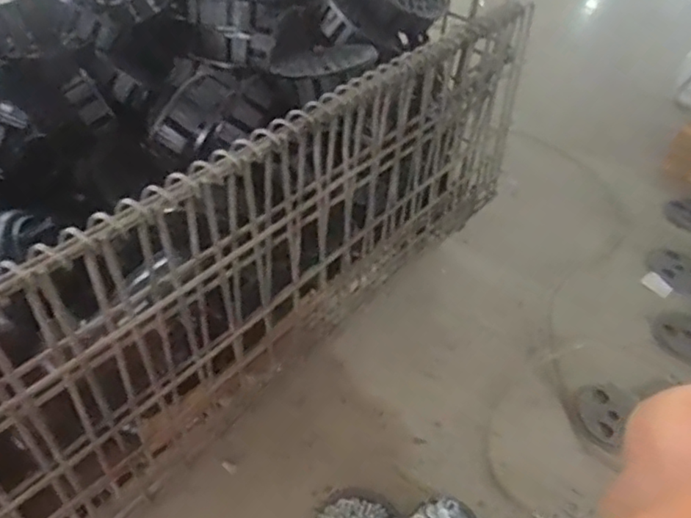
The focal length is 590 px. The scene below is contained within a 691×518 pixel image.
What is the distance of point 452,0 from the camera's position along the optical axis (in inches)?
36.49

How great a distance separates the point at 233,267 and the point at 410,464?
1.489 ft

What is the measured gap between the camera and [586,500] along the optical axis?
2.887 ft

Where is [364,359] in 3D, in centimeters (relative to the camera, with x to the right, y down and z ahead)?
(3.3, 17.1, 100.0)

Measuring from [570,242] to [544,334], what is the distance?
409 mm

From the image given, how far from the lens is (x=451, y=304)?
3.671ft

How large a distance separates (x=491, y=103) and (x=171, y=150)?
52.0 cm

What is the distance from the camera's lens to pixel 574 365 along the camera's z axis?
103.9 cm

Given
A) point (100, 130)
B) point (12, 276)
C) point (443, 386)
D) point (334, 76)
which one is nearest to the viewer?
point (12, 276)

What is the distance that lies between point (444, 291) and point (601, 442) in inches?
14.67

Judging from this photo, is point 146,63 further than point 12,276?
Yes

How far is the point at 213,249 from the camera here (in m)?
0.56

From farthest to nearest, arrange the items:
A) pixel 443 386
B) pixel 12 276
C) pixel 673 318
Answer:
1. pixel 673 318
2. pixel 443 386
3. pixel 12 276

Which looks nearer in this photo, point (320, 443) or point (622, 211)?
point (320, 443)

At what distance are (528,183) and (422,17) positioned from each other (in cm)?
72.8

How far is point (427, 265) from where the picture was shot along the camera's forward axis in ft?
3.90

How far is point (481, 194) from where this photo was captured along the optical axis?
3.398 ft

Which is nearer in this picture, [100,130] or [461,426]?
[100,130]

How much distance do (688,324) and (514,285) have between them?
0.33 metres

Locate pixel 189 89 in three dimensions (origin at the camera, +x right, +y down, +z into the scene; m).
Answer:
(-0.183, -0.199, 0.686)

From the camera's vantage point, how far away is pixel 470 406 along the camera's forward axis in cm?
98.0

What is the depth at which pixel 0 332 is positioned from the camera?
1.637ft

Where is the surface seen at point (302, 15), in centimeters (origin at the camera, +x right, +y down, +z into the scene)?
(-6.0, -33.8, 81.3)
